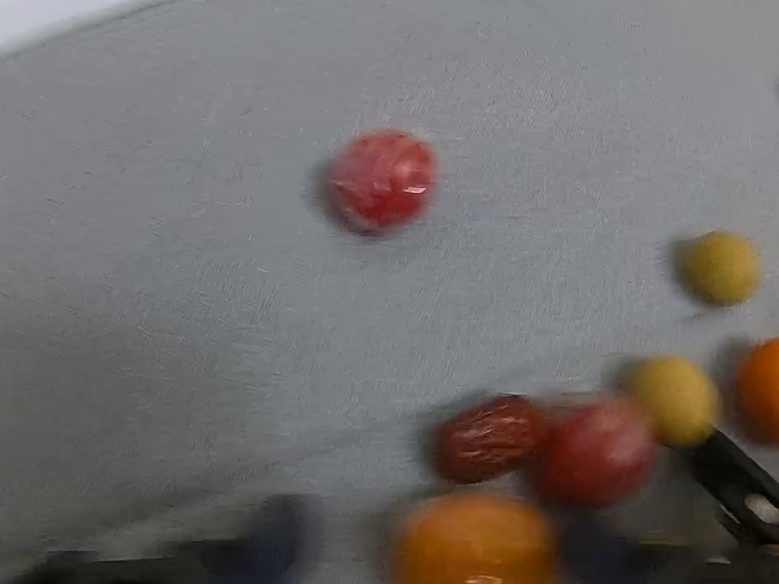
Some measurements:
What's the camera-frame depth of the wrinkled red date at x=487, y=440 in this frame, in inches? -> roughly 6.4 inches
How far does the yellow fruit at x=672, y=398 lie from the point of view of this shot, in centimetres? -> roughly 17.4 centimetres
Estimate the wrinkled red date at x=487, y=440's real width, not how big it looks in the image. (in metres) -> roughly 0.021 metres
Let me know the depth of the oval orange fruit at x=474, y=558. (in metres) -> roughly 0.142 metres
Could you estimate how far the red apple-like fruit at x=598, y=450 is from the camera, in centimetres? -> roughly 16.0 centimetres
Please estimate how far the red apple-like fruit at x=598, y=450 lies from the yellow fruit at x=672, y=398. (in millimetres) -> roughly 33 millimetres
